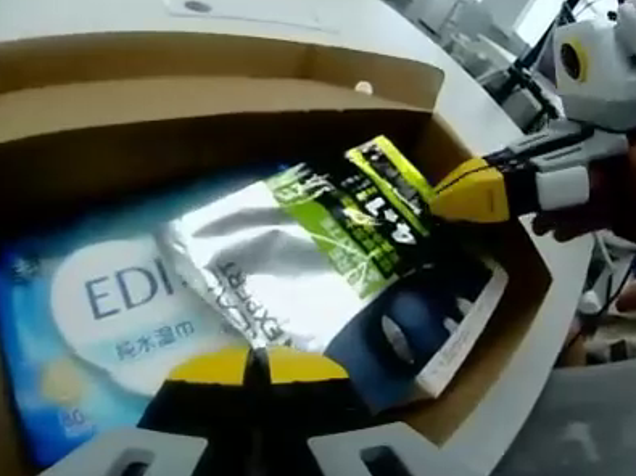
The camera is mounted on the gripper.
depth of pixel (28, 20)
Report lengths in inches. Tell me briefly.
Looking through the camera, pixel (28, 20) is about 8.3 inches away.
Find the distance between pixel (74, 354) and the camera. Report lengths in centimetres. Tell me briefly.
The estimated depth of pixel (74, 354) from the camera is 10.1 centimetres.
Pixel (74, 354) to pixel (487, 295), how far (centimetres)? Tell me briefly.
From pixel (74, 354) to pixel (487, 295) it is 20.9 centimetres.
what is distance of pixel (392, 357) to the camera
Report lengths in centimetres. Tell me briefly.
The z-distance from the camera to pixel (392, 357) is 14.1 centimetres.
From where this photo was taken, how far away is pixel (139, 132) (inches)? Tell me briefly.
Seen from the camera, pixel (139, 132) lies at a depth of 4.4 inches.
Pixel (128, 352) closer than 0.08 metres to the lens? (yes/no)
No.
